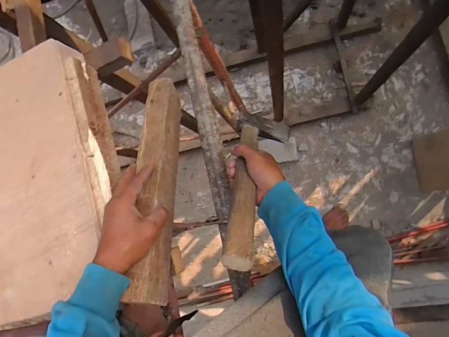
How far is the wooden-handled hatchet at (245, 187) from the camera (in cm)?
47.7
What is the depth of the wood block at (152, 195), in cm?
48.2
